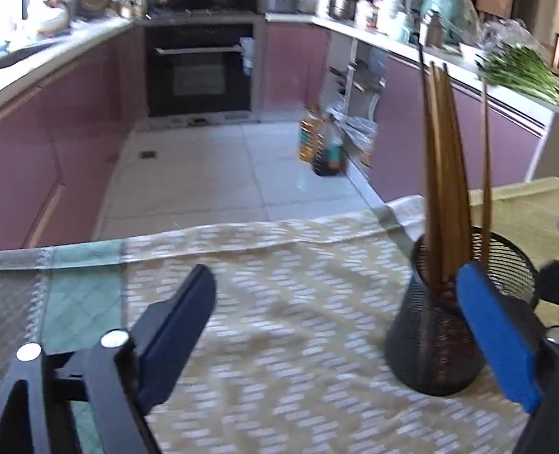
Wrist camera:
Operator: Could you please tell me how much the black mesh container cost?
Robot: I'm sorry, its price can't be told from the photo.
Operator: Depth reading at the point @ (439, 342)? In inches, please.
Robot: 7.3
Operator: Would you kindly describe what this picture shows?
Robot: A black mesh container holding long, thin brown sticks stands on a patterned cloth between dark and blue gripper parts, with purple cabinets, an oven and bottles on a tiled floor behind.
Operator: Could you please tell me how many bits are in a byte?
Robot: Eight bits
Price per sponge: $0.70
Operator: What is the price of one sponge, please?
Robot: $0.70
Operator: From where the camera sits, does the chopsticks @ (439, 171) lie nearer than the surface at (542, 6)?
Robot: Yes
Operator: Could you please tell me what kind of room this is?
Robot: A kitchen
